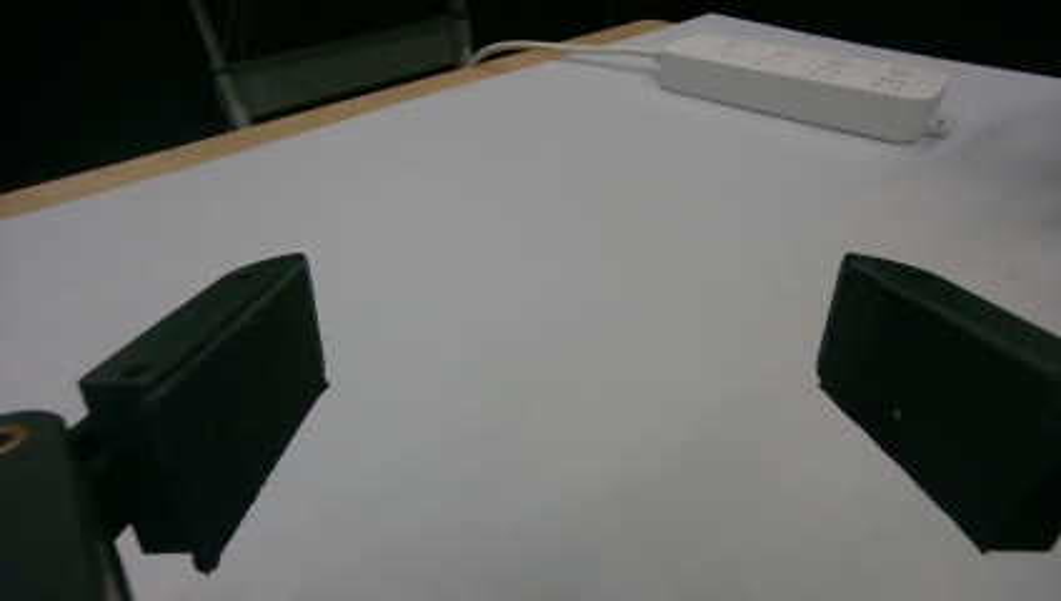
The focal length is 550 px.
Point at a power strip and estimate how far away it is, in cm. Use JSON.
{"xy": [874, 98], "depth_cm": 36.9}
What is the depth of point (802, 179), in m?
0.346
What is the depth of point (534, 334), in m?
0.247
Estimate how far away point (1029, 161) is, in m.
0.349
